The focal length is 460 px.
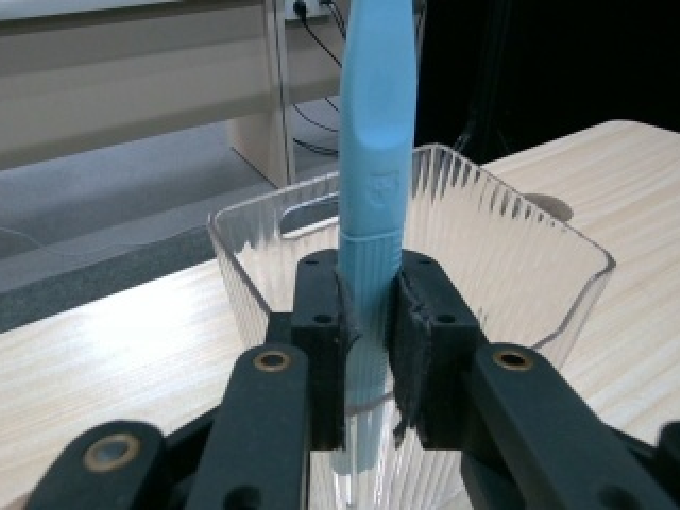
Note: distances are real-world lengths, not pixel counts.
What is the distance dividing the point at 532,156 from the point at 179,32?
3.747 feet

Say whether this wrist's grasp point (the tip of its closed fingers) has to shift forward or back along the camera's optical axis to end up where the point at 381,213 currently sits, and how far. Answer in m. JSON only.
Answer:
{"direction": "back", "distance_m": 0.026}

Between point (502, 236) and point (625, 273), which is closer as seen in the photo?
point (502, 236)

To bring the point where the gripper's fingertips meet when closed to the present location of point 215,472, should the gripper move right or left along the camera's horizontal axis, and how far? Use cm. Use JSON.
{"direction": "left", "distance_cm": 2.0}

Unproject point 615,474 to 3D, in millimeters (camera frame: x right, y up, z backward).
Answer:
(28, -23, -48)

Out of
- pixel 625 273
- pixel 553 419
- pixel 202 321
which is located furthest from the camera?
pixel 625 273

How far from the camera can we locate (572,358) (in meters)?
0.251

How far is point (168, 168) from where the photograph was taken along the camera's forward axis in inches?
77.84

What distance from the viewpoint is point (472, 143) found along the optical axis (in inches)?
57.11

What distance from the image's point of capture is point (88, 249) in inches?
59.04

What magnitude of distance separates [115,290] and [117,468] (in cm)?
141.6

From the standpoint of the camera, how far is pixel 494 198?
18.3 cm

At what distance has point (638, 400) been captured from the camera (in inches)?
9.06

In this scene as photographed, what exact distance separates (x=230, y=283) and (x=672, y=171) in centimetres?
44.9

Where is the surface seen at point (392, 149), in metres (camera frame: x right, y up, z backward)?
(0.009, 0.019, -0.082)

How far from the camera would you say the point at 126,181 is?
188.6cm

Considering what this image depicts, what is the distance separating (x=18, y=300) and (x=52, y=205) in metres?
0.586

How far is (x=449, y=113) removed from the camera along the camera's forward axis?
4.750 feet

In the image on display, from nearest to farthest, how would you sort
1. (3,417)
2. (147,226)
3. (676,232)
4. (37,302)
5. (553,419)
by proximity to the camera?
(553,419), (3,417), (676,232), (37,302), (147,226)

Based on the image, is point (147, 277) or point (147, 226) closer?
point (147, 277)

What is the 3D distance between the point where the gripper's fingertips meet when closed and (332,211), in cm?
7.5

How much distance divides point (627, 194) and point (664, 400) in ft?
0.741

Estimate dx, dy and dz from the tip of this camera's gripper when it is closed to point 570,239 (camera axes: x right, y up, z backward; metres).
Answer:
(0.072, 0.013, -0.045)

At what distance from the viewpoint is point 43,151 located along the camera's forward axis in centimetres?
120.3

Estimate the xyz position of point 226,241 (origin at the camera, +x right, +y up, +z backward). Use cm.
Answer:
(-4.0, 0.5, -16.1)

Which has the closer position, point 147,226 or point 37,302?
point 37,302

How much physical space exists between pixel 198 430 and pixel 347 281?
40mm
